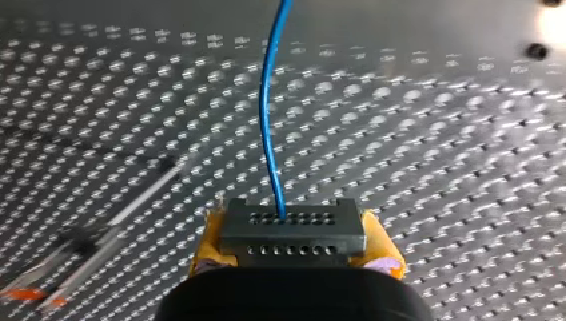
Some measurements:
how much deeper in the frame is the surface at (166, 78) than the grey metal connector block at pixel (291, 225)
I need it in m. Roughly is fine. Return JSON.
Answer:
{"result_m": 0.19}
Find the depth of the surface at (162, 293). I need it in m. Roughly is fine. Return JSON.
Answer:
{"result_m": 0.41}
How far into the scene is the surface at (156, 91), counting from the camera, in m? Roughly is fine. Return JSON.
Answer:
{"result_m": 0.31}
how far away is the surface at (293, 179) from the camera in this shot
I need it in m. Roughly is fine. Return JSON.
Answer:
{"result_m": 0.32}
